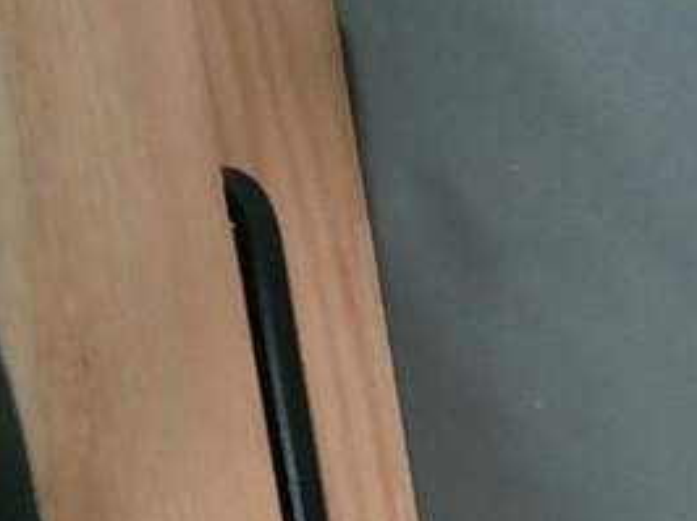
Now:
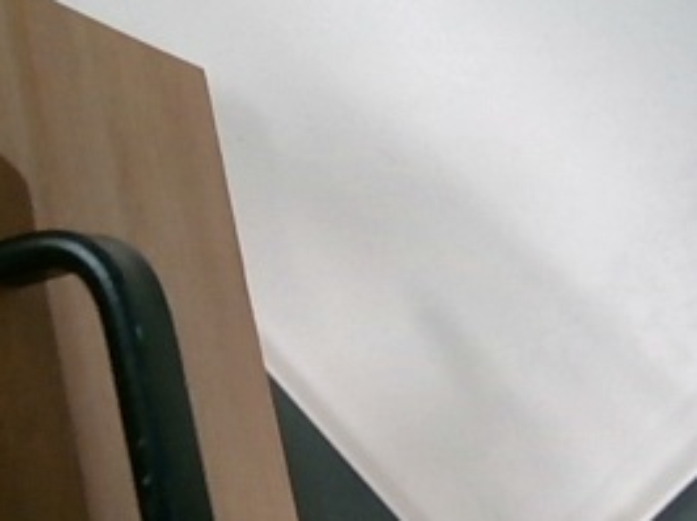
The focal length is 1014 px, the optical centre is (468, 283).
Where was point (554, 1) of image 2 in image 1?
out of view
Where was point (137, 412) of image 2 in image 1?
moved
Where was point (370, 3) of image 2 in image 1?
out of view
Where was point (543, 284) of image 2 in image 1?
out of view
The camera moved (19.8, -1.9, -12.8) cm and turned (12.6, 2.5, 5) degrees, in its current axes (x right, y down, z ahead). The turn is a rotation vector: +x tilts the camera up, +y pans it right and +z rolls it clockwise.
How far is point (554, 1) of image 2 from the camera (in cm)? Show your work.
Match in image 1: out of view, so can't triangulate
Estimated depth ≈ 42.2 cm
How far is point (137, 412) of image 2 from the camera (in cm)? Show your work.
Match in image 1: it moved, so can't triangulate
Estimated depth ≈ 15.5 cm
